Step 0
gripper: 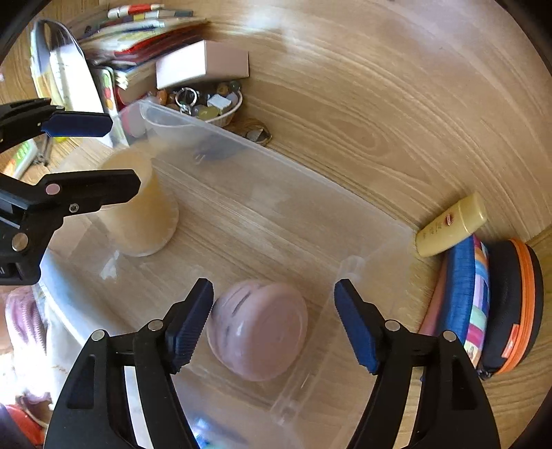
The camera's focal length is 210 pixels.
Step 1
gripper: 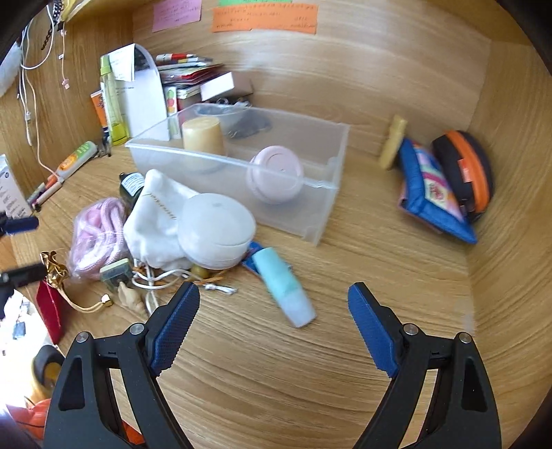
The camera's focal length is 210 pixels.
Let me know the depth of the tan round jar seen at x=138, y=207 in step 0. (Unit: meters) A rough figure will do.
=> The depth is 0.11 m.
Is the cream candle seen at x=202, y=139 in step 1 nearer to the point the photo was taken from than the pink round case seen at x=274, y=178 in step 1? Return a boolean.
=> False
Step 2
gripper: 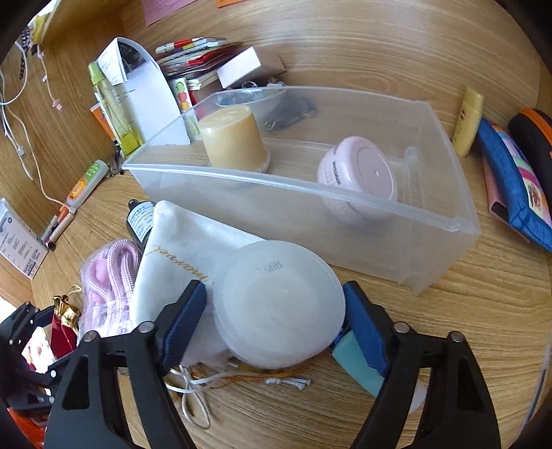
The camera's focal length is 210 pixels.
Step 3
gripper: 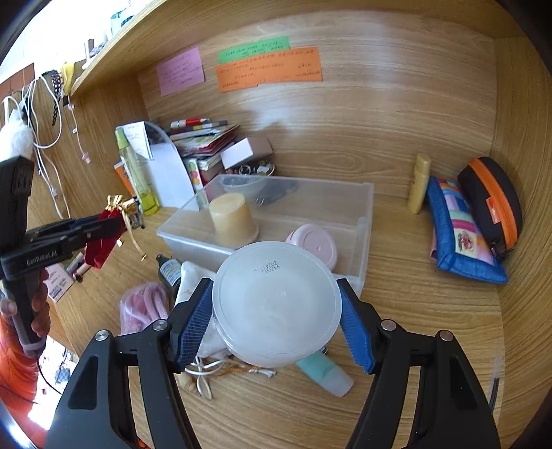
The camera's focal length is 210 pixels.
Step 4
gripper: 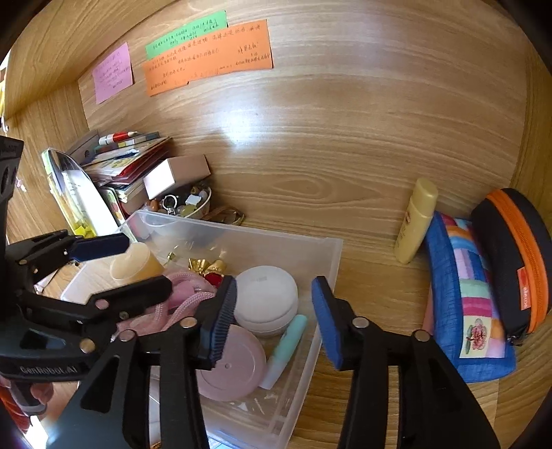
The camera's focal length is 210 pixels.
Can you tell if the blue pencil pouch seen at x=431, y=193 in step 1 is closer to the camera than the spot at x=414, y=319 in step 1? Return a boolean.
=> False
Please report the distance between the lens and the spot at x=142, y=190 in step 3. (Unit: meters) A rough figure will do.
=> About 0.41 m.
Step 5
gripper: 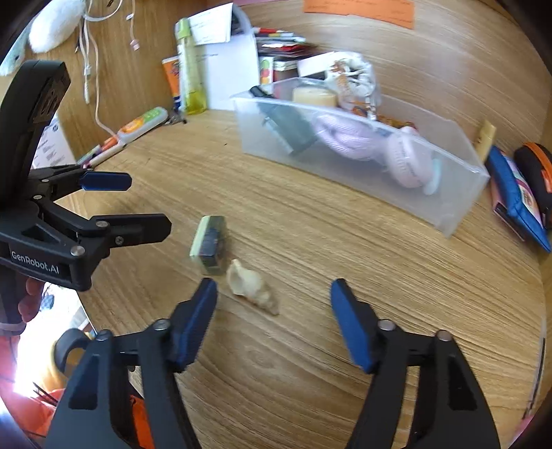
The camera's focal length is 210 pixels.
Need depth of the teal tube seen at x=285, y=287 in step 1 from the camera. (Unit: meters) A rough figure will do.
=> Roughly 0.16 m from the viewpoint.
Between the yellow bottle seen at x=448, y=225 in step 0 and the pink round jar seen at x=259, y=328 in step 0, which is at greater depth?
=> Looks like the yellow bottle.
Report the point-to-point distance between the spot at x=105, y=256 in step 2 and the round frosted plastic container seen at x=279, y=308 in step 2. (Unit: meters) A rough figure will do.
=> Approximately 0.17 m.
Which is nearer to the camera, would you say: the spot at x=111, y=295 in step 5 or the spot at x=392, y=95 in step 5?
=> That's the spot at x=111, y=295 in step 5.
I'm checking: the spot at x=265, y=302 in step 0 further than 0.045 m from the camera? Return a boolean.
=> True
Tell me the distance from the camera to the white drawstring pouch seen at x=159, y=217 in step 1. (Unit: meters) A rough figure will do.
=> Close to 0.17 m.
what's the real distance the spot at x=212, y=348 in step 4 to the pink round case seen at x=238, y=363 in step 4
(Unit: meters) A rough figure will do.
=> The distance is about 0.08 m.
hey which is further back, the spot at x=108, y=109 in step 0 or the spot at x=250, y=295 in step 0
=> Probably the spot at x=108, y=109 in step 0.
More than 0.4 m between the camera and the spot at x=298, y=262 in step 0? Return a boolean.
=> False
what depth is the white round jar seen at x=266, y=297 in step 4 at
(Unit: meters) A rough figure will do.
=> That's 0.18 m.
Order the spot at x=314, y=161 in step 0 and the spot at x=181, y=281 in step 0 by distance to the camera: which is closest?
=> The spot at x=181, y=281 in step 0 is closest.
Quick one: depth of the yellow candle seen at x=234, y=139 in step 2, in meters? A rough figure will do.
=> The camera is 0.17 m from the yellow candle seen at x=234, y=139 in step 2.
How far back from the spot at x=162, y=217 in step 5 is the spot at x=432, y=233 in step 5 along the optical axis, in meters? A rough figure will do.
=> About 0.04 m further away.
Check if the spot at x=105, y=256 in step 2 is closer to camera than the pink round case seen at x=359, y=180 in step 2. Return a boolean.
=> False
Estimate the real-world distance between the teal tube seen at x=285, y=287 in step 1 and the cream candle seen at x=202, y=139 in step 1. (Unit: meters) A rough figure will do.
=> About 0.21 m apart.
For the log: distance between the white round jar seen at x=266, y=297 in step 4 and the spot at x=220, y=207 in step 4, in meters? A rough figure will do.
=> Around 0.19 m.
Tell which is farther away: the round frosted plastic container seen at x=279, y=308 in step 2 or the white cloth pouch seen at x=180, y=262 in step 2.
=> Farther: the white cloth pouch
